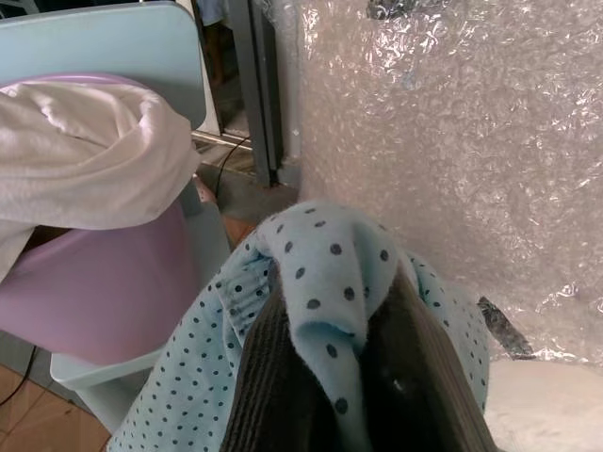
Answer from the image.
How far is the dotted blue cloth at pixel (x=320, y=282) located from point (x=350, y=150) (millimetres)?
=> About 216 millimetres.
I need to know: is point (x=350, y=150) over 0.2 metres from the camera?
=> yes
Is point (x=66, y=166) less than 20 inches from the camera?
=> yes
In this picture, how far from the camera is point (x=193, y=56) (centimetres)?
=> That's 54.0 centimetres.
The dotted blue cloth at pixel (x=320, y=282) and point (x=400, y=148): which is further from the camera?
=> Point (x=400, y=148) is further away.
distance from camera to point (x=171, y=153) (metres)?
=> Maybe 0.359 metres.
